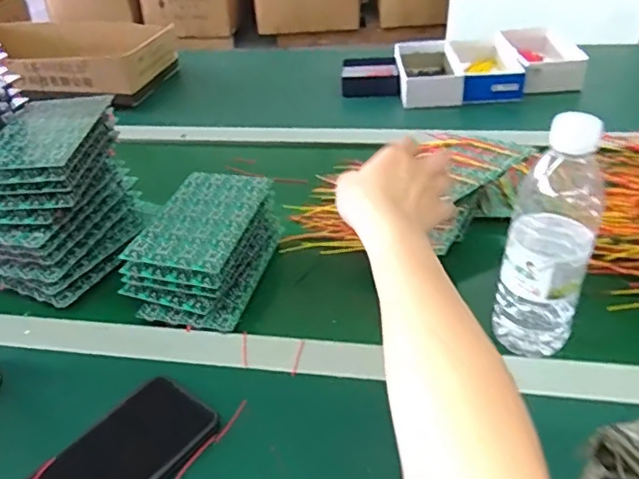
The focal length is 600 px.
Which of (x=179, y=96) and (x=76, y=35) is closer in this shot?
(x=179, y=96)

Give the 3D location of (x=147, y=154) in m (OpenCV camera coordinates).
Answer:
(-0.267, -0.132, 0.921)

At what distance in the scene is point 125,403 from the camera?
49.4 centimetres

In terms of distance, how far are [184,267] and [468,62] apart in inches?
30.38

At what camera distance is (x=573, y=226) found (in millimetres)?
475

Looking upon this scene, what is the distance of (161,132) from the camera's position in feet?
3.119

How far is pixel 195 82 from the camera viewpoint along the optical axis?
1174 mm

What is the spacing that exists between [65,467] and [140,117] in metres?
0.737

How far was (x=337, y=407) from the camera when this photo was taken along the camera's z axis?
0.492 meters

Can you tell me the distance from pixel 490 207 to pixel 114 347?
0.451 meters

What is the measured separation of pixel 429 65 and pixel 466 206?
536 mm

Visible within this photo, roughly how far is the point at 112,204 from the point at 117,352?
0.205 m

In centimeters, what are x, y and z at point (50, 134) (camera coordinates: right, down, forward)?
(-28.4, -11.1, 62.3)

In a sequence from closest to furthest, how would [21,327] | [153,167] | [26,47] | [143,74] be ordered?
[21,327] → [153,167] → [143,74] → [26,47]

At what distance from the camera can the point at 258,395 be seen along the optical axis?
506mm

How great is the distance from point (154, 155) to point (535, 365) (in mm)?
641

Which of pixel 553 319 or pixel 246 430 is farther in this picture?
pixel 553 319

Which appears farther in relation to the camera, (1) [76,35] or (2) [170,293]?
(1) [76,35]

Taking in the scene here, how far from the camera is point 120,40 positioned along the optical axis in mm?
1391

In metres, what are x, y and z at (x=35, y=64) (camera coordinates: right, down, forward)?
(-0.512, -0.316, 1.062)

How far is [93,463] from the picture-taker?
446 millimetres

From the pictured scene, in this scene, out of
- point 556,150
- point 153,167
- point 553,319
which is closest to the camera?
point 556,150

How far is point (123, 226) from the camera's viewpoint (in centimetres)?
69.8
